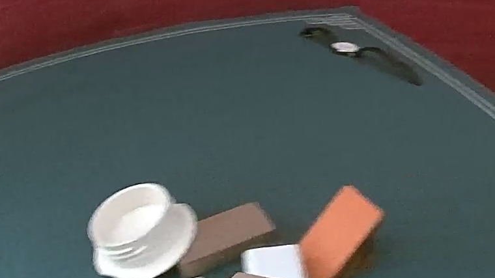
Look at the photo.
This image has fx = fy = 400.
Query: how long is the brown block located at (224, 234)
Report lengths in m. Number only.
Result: 0.053
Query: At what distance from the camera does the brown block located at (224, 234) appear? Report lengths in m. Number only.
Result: 0.229
